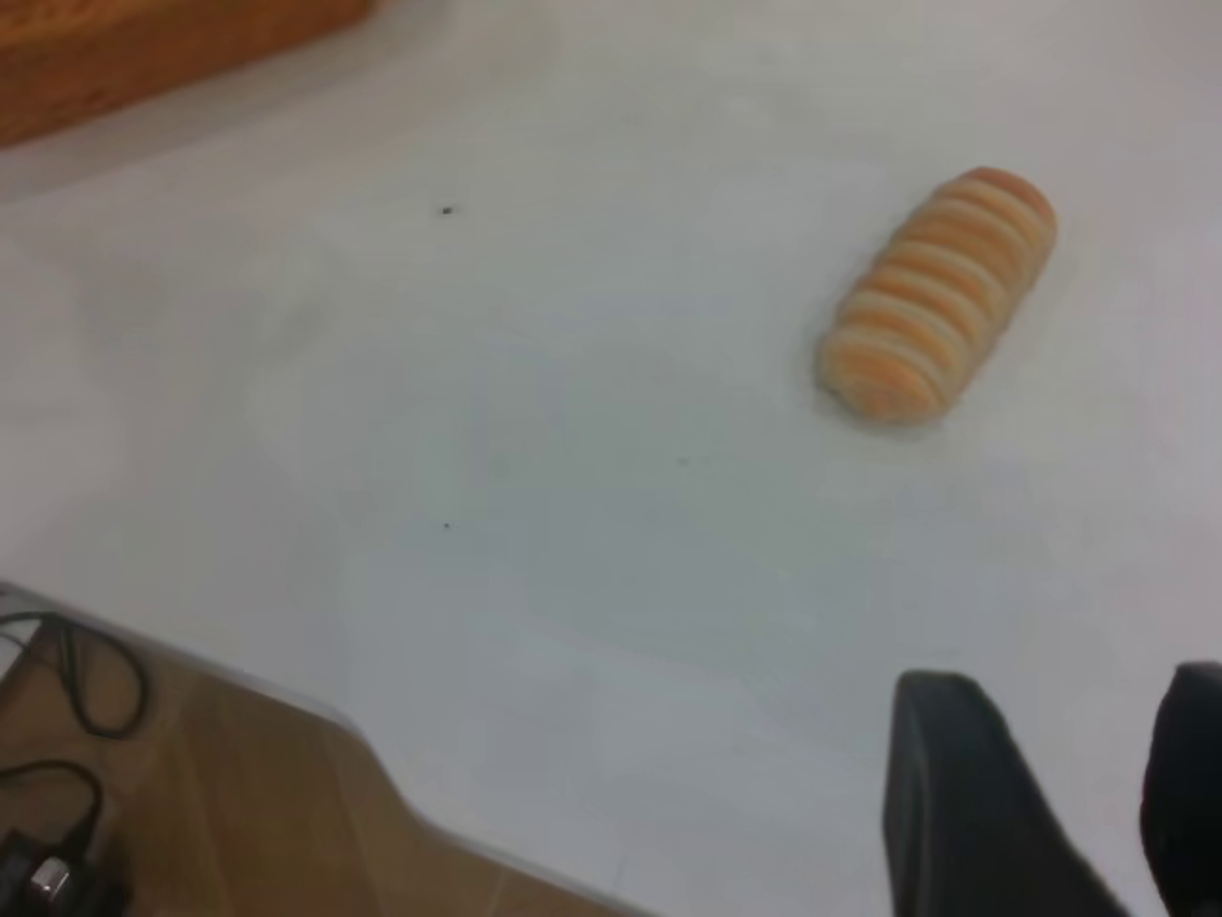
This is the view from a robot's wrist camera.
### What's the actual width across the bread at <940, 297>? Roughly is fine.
My estimate is 0.06 meters.

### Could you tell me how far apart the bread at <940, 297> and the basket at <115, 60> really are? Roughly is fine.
It's about 0.40 meters.

